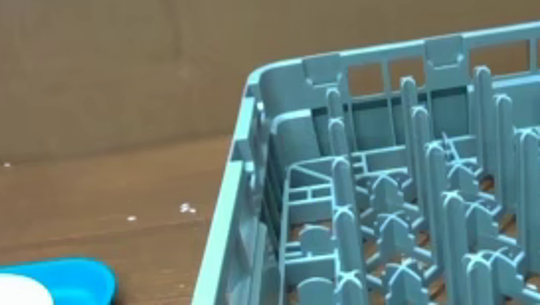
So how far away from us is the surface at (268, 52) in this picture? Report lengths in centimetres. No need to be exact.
~62 cm

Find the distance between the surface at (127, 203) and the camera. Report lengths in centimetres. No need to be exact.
~57 cm

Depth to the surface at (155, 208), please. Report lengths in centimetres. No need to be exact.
~55 cm

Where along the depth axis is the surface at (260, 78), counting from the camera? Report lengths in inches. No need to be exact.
~19 in

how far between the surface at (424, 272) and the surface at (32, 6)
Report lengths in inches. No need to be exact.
~17 in

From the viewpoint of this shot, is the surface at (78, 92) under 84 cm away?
Yes

